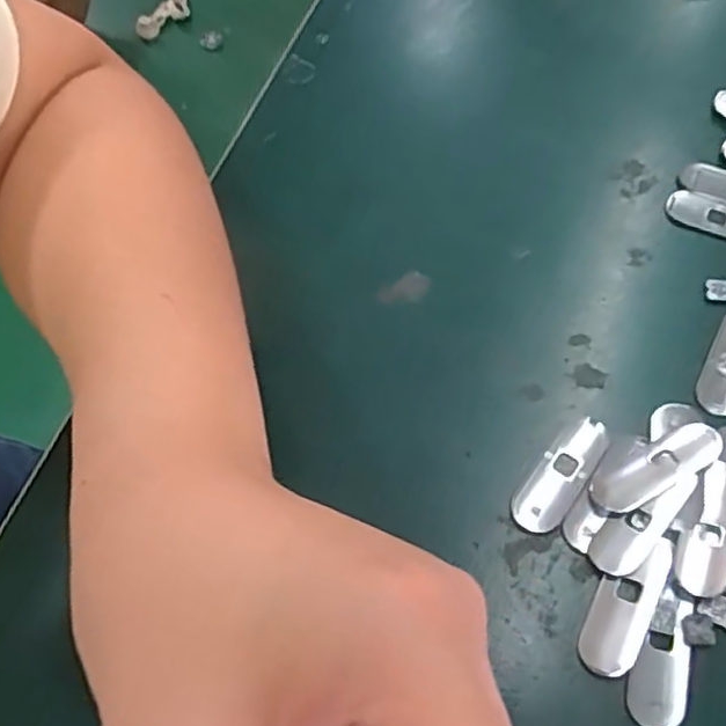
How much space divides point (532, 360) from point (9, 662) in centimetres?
25.7

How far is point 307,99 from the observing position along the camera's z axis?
1.194 feet

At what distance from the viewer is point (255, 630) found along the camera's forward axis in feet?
0.394

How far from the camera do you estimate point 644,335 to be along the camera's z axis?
284 millimetres

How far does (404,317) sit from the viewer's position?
300 mm

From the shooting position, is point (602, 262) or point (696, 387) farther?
point (602, 262)

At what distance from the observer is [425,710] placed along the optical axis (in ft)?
0.353

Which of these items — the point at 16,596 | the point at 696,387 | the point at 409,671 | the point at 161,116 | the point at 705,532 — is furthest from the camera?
the point at 16,596

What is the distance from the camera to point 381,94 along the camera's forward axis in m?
0.366

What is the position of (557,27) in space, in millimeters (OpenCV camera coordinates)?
(99, -167, 374)

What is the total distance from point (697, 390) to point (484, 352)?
0.274 ft

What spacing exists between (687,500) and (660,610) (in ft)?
0.130

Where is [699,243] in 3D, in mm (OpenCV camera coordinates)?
(144, -50, 302)

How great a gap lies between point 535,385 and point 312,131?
6.53 inches

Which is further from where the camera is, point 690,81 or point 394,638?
point 690,81

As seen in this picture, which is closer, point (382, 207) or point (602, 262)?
point (602, 262)

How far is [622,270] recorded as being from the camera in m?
0.300

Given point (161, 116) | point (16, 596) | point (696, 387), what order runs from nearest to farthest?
point (696, 387) → point (161, 116) → point (16, 596)

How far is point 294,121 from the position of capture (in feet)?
1.174

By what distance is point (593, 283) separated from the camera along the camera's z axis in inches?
11.74

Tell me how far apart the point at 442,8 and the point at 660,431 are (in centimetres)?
25.2

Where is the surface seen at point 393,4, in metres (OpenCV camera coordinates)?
(0.018, -0.182, 0.393)

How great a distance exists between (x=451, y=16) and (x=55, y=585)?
33.6 cm
